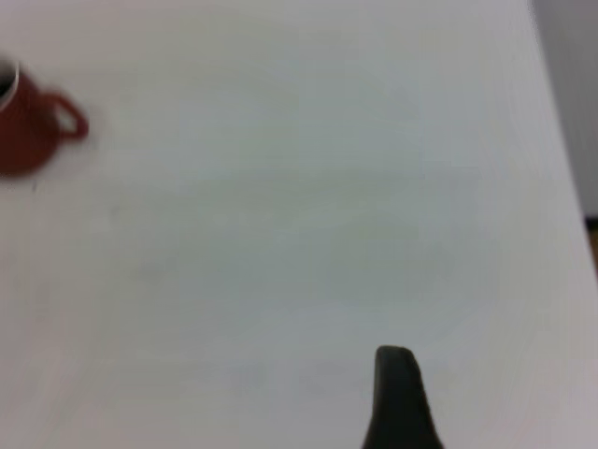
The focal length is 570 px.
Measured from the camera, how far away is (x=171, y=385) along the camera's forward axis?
35.2 centimetres

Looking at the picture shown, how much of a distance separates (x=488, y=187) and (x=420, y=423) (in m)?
0.324

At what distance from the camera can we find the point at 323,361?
35.0 centimetres

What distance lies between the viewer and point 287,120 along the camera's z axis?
424 millimetres

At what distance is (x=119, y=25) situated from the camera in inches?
18.53

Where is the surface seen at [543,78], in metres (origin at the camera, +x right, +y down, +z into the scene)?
(0.186, -0.113, 0.429)

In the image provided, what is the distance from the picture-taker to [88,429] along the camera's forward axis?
0.342 m

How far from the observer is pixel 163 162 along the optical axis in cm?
41.8

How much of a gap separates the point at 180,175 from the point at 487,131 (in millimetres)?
223

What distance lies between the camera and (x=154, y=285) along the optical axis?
37.9cm

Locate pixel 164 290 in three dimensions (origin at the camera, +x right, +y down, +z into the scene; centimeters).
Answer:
(-8.5, 4.1, 37.8)

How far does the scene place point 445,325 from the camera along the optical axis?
1.161 ft

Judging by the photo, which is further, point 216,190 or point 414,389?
point 216,190

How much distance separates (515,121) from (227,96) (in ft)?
0.699

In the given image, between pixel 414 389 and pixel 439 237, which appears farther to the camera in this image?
pixel 439 237

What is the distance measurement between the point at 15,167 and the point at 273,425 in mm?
255

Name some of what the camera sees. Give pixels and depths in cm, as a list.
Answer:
- cup (33,123): 39.5 cm
